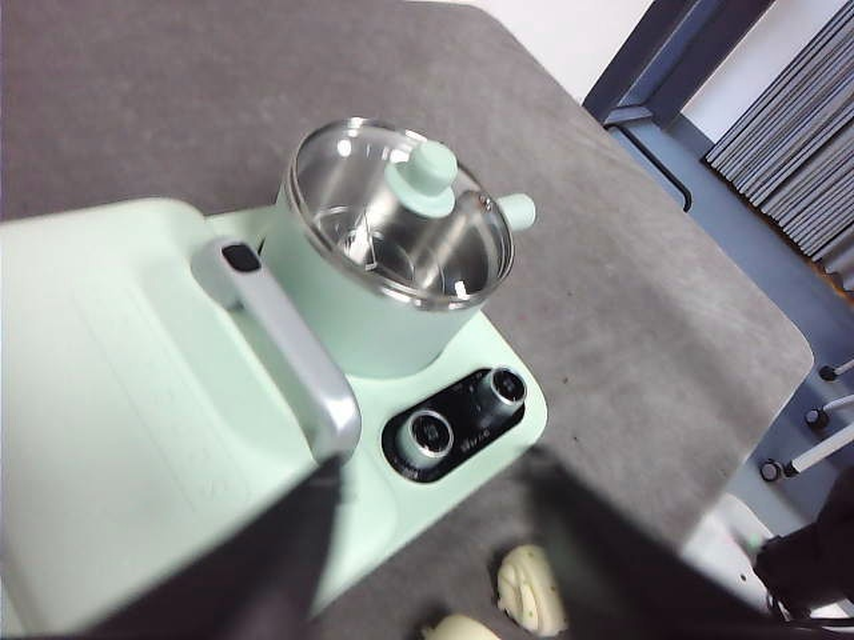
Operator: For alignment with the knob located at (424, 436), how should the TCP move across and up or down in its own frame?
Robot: Left: 1 cm / down: 13 cm.
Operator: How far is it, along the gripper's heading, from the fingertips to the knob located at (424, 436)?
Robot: About 22 cm.
